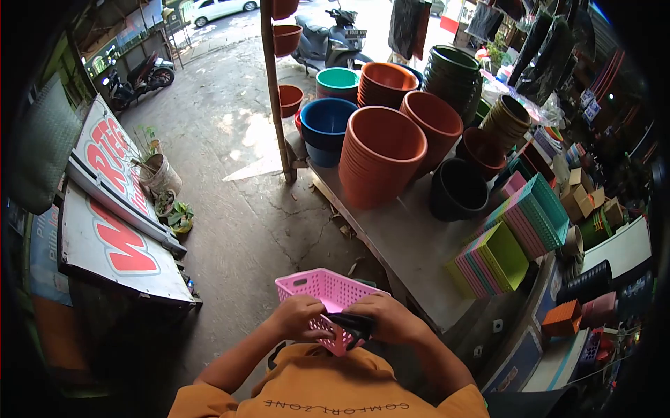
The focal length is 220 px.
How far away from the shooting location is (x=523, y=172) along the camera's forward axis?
1.073 m

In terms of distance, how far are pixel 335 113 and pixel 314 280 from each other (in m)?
0.815

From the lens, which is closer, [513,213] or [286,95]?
[513,213]

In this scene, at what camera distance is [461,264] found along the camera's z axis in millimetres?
842

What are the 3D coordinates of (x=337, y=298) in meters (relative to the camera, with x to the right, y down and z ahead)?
(0.004, 0.252, 0.590)

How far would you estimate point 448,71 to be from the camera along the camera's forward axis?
2.542 ft

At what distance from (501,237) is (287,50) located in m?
2.119

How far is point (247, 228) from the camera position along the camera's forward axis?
4.873ft

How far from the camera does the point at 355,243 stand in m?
1.514

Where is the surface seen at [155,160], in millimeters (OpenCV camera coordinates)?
(-1658, -468, 1406)

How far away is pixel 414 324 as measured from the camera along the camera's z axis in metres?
0.310

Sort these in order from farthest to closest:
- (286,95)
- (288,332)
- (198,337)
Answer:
1. (198,337)
2. (286,95)
3. (288,332)

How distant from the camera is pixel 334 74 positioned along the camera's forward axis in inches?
42.37

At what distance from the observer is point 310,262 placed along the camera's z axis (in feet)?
4.614

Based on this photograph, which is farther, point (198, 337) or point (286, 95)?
point (198, 337)

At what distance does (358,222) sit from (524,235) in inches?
32.26

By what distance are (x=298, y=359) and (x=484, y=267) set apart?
0.766m

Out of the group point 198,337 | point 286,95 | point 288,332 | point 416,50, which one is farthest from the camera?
point 198,337

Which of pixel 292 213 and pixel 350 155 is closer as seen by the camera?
pixel 350 155

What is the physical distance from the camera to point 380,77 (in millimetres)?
959

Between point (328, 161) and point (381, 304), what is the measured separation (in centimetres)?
86.8

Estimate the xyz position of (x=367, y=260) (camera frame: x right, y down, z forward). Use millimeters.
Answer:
(209, 336, 1442)

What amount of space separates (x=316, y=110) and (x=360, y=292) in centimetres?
87.2
